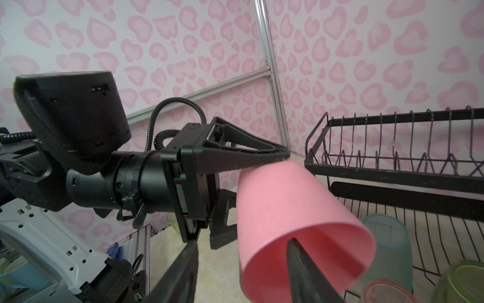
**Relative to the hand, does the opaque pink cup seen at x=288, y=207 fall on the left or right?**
Right.

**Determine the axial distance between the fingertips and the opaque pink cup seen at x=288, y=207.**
13 mm.

